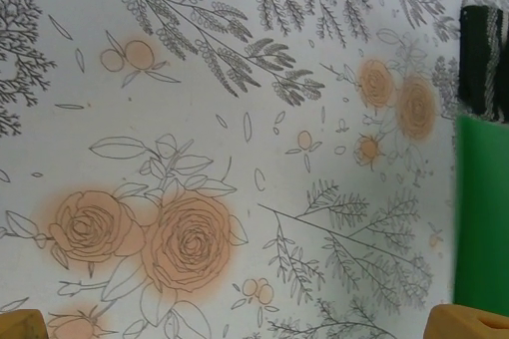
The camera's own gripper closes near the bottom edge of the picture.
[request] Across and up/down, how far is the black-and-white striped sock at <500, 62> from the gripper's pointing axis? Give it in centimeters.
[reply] Right: 19.8 centimeters / up: 2.8 centimeters
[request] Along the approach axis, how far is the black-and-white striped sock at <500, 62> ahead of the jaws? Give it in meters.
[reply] Around 0.231 meters
